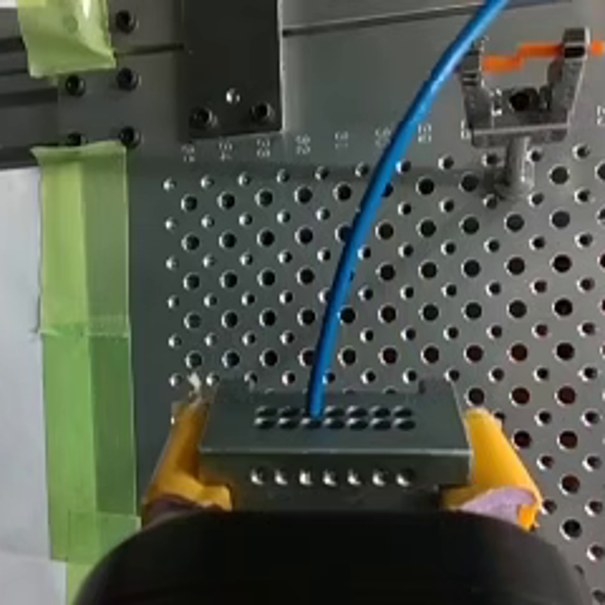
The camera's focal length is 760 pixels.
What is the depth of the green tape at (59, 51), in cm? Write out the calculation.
Actual size ≈ 4.6 cm
Edges: (23, 40), (106, 28)
Size in the image = sqrt((106 - 23)^2 + (40 - 28)^2) = 84 px
Distance from the camera = focal length * actual size / size in the image = 760 * 4.6 / 84 = 41.6 cm
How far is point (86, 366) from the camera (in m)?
0.400
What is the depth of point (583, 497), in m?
0.345
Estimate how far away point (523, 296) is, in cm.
35.0
